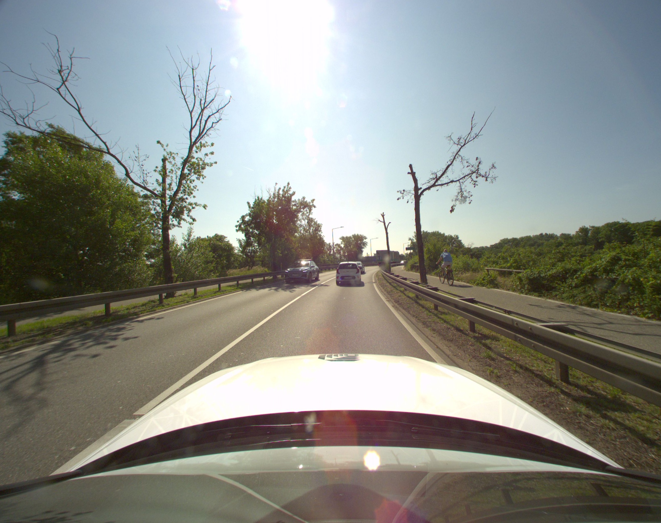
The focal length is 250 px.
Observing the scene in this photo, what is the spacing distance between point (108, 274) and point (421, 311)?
1473cm

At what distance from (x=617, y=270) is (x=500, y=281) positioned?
4485 mm

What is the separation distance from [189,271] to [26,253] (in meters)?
10.0

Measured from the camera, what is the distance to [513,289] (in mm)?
9083

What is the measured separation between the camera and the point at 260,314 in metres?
7.12

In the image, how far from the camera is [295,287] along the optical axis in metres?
14.6

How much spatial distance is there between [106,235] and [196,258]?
897 cm

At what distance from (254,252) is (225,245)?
46.3 ft

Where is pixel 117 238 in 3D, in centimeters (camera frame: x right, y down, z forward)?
(-997, -97, 1133)

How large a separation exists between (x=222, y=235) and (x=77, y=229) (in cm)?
1908

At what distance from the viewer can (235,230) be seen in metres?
21.0

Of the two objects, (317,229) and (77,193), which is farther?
(317,229)

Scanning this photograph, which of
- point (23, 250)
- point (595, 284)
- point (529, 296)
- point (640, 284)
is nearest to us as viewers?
point (640, 284)

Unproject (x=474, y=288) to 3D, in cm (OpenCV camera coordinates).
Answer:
(579, 118, 1026)

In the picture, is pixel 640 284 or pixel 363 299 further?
pixel 363 299

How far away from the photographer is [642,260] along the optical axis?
5.69 meters

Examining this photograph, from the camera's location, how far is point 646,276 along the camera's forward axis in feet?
16.8

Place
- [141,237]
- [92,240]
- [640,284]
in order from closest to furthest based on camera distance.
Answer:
[640,284]
[92,240]
[141,237]

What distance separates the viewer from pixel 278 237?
23561mm

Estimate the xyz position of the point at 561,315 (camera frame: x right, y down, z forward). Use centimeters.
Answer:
(507, 122, 554)

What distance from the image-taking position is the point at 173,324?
6042mm

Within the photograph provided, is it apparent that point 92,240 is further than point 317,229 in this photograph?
No

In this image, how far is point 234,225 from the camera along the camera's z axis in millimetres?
20570
